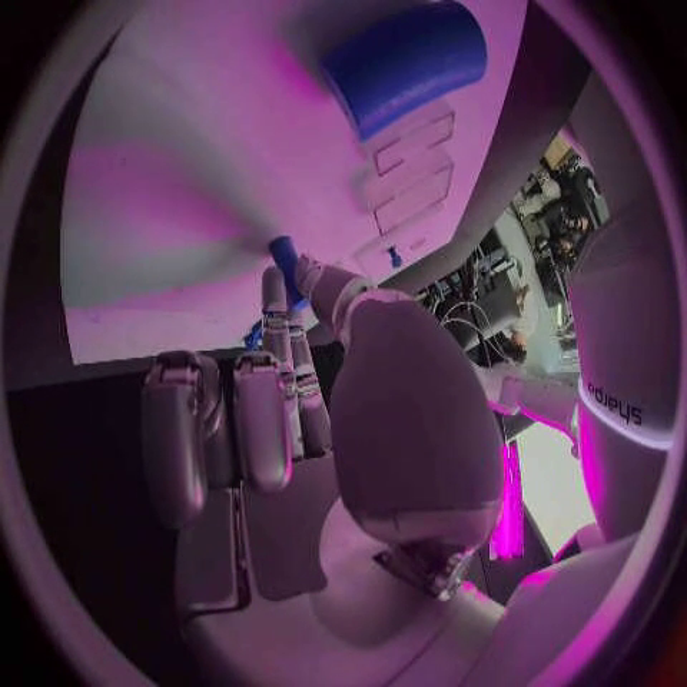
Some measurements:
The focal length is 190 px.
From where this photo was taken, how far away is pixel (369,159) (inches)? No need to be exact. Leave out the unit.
4
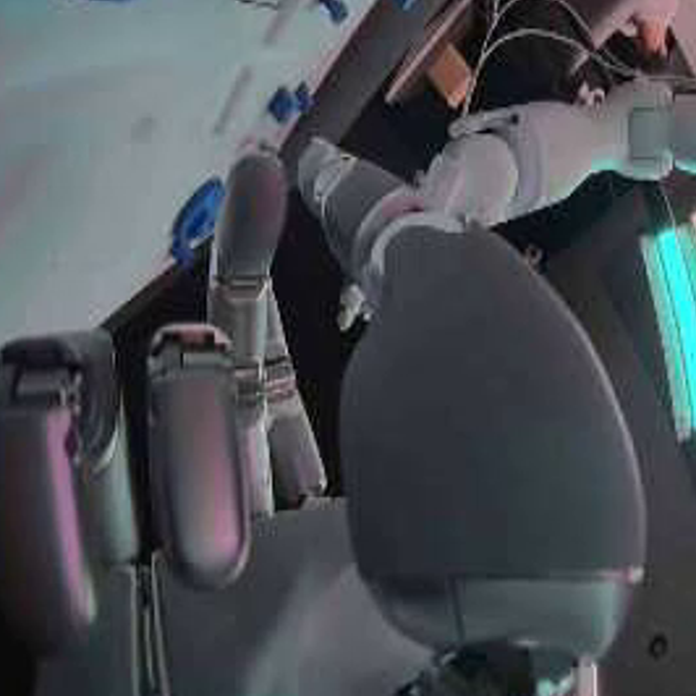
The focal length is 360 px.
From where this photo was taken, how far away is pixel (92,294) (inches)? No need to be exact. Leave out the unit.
9
